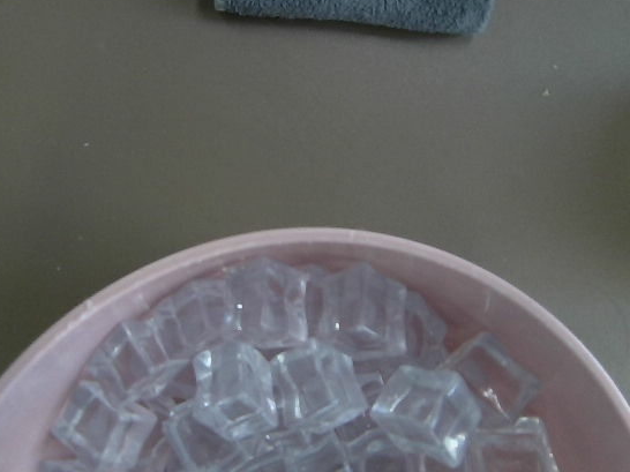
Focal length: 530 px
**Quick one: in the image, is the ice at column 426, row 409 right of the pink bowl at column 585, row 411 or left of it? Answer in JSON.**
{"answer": "left"}

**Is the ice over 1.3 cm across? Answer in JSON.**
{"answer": true}

